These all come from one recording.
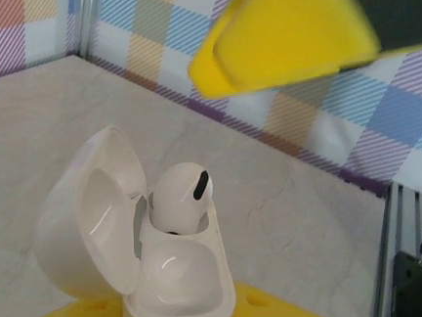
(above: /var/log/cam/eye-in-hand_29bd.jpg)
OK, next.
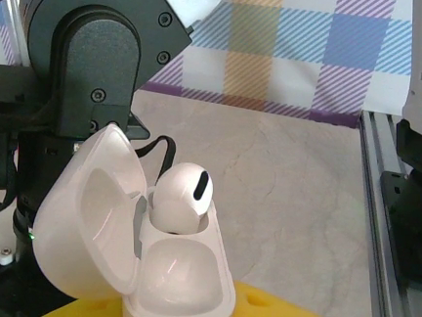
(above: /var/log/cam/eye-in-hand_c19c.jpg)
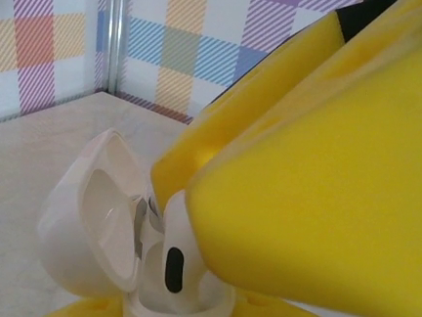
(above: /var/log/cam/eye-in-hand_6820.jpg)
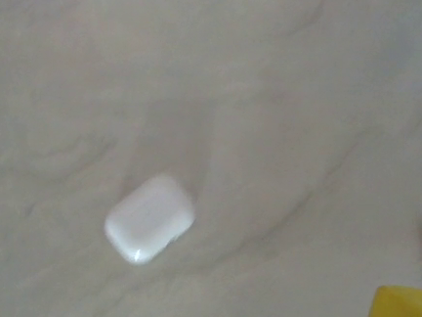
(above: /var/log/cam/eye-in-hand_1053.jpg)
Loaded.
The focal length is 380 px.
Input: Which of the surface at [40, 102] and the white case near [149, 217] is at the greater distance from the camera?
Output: The surface at [40, 102] is farther.
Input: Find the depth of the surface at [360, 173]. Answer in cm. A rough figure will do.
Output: 29 centimetres, roughly.
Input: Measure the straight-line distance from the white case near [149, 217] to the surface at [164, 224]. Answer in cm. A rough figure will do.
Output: Roughly 1 centimetre in a straight line.
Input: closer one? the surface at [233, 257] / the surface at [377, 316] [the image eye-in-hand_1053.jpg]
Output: It looks like the surface at [377, 316] is nearer.
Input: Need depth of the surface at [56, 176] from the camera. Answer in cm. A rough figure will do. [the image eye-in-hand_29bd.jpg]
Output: Around 51 centimetres.
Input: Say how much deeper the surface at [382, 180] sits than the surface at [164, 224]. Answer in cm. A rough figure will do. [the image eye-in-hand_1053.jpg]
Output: About 4 centimetres.
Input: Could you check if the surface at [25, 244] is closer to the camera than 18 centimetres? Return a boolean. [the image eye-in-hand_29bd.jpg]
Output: false
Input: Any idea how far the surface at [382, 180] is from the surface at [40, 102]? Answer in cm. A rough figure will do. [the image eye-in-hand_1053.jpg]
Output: Just about 28 centimetres.
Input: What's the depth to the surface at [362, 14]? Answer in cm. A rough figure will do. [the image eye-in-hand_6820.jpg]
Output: Somewhere near 10 centimetres.
